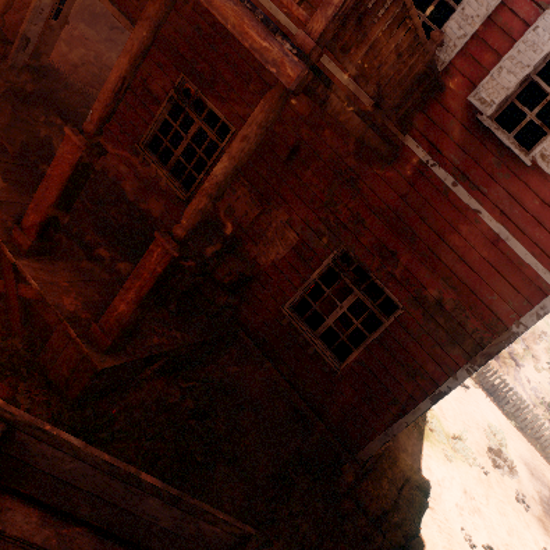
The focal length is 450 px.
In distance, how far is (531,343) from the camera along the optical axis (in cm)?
2438

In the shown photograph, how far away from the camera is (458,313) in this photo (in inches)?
240

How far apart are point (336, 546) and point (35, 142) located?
327 inches

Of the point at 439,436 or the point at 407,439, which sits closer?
the point at 407,439

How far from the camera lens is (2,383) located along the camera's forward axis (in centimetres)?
554

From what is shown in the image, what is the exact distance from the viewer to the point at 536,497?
1349 centimetres

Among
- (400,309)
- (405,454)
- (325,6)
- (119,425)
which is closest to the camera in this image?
(325,6)

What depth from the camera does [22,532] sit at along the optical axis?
11.5ft

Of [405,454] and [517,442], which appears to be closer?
[405,454]

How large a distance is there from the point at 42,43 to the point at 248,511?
10.1 metres

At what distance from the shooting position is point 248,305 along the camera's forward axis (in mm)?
7792

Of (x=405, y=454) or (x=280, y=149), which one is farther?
(x=405, y=454)

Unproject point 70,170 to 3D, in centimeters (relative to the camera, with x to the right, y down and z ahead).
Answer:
(-228, -113, 557)

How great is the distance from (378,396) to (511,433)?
14.1 m

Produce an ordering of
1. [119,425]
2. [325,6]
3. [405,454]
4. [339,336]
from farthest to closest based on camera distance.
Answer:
[405,454] → [339,336] → [119,425] → [325,6]

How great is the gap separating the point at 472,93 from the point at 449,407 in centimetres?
1162

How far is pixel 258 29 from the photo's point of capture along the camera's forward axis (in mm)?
3772

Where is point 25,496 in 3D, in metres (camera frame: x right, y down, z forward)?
(-2.03, 1.84, 3.70)

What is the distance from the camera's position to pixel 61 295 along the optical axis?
229 inches

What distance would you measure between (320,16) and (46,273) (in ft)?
14.4

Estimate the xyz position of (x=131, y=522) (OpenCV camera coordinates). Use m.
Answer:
(-1.25, 2.20, 3.84)

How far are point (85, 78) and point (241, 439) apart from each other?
9974 mm

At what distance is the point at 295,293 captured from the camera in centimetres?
734
